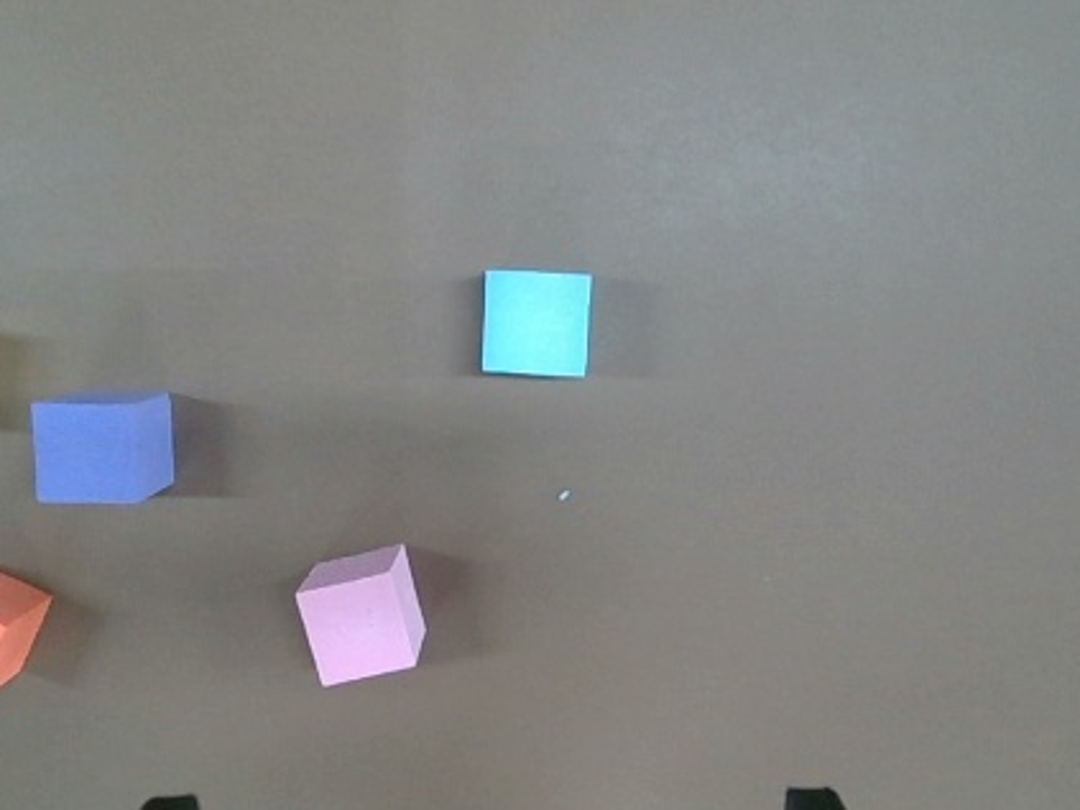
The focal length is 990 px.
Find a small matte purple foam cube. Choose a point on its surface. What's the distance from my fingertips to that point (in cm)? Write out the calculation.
Where the fingertips would meet: pixel (495, 808), depth ~ 16.4 cm
Small matte purple foam cube: pixel (358, 599), depth ~ 58.8 cm
Forward = object depth - fingertip depth = 58.8 - 16.4 = 42.4 cm
Right of the fingertips ~ -10.9 cm
Down from the fingertips ~ 3.0 cm
Distance = sqrt(forward**2 + right**2 + down**2) = sqrt(42.4**2 + (-10.9)**2 + 3.0**2) = 43.9 cm
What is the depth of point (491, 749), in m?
0.680
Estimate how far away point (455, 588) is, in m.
0.659
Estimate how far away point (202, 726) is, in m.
0.679
